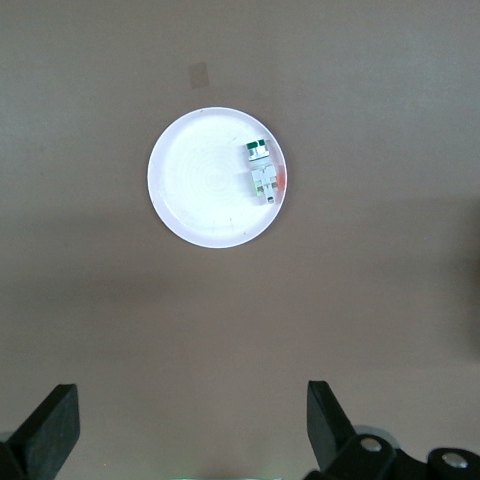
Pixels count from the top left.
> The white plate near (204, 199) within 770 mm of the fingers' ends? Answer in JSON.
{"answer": true}
